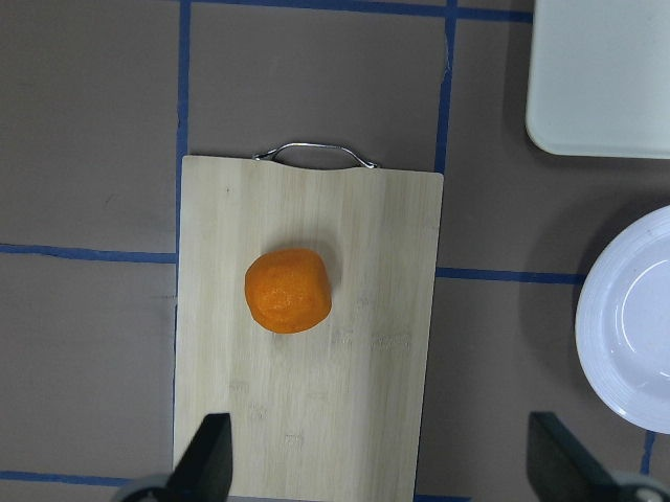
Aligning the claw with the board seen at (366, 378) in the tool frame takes 1.6 cm right and 9.8 cm down.
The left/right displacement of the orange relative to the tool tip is 5.3 cm left.
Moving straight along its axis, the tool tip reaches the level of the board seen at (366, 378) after 30.3 cm.
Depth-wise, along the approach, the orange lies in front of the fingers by 23.9 cm.
